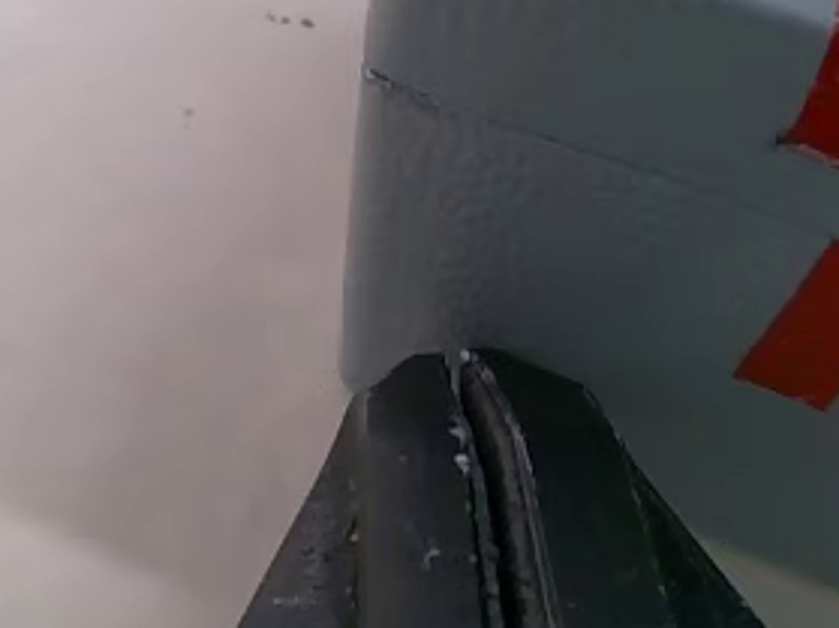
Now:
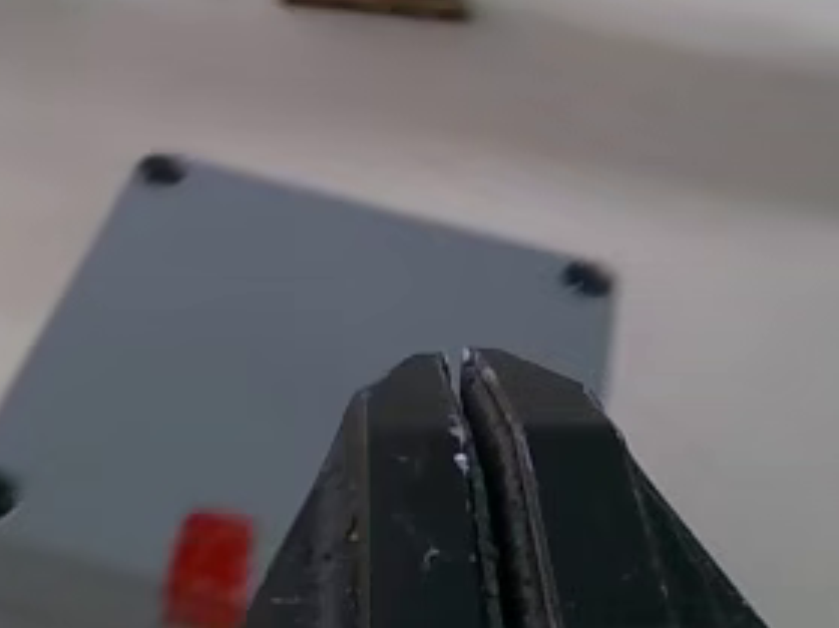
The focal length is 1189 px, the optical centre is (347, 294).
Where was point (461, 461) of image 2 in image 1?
on the gripper
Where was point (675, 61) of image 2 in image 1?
out of view
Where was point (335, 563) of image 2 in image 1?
on the gripper
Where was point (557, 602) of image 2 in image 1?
on the gripper
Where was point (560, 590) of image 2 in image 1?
on the gripper
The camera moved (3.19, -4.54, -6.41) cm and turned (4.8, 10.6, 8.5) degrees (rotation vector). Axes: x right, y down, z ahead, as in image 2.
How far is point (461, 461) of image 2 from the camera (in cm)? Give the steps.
Same point in image 1: it moves with the camera, so can't triangulate
Depth ≈ 7.5 cm
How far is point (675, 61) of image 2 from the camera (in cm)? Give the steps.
Same point in image 1: out of view, so can't triangulate
Depth ≈ 31.8 cm
